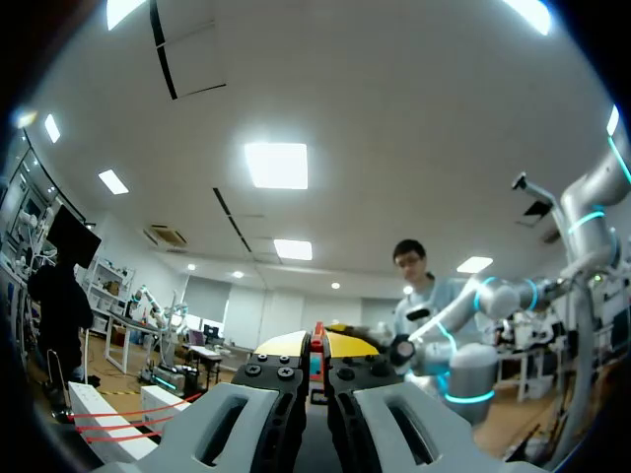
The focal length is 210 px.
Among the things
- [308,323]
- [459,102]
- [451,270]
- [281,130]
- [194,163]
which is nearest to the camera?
[459,102]

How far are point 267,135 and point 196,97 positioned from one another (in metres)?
0.784

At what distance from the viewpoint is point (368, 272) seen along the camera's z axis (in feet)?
13.601

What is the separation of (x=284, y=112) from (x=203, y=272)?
484.5cm

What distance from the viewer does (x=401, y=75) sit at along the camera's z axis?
103.6 centimetres

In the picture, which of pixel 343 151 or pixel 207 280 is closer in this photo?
pixel 343 151

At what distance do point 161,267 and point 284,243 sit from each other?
4076mm

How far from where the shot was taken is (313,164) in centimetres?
194.2

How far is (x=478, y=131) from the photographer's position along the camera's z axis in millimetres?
1251

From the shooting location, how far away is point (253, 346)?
473.0cm

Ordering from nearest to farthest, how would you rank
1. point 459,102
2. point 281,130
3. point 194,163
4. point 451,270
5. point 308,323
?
1. point 459,102
2. point 281,130
3. point 194,163
4. point 451,270
5. point 308,323

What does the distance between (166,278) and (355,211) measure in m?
5.487

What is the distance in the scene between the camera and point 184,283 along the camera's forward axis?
18.217 feet

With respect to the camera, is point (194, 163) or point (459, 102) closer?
point (459, 102)

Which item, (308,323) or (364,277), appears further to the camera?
(308,323)

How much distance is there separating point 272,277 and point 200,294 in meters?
2.662

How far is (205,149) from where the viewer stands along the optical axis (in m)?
1.756

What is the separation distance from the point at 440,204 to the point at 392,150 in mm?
1033

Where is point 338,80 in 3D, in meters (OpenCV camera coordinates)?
(0.133, -1.183, 1.164)

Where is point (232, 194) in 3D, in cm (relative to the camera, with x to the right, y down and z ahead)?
(-109.6, -61.6, 239.4)

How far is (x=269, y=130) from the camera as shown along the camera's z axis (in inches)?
63.32

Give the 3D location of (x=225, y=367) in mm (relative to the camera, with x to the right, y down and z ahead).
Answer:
(-2349, 3051, 4137)

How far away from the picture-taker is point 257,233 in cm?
318.2
